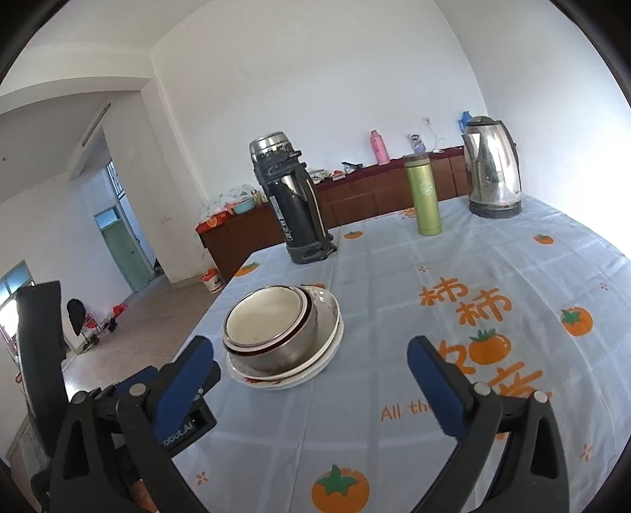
Seen from the camera, the green bottle @ column 424, row 195 lies at a depth of 470 millimeters.
Between the spot at pixel column 356, row 425 and the steel kettle @ column 492, row 169, the one that comes first in depth is the spot at pixel column 356, row 425.
The Euclidean distance from the spot at pixel column 177, row 228 to the steel kettle @ column 492, row 169 measures 3708 millimeters.
In this photo, of the spot at pixel column 276, row 408 and the spot at pixel column 137, row 319, the one closer to the camera is the spot at pixel column 276, row 408.
